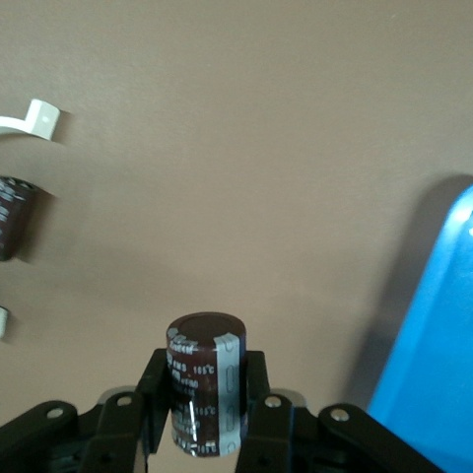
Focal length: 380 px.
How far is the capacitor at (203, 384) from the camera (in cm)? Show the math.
Real span ≈ 2.5 cm
Edges: (171, 384), (242, 384)
Apparent span = 242 − 171 = 71 px
Distance from the camera = focal length × real span ÷ apparent span = 380 × 2.5 ÷ 71 = 13.4 cm
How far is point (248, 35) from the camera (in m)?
0.277
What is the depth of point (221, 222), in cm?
29.7
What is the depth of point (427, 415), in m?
0.301
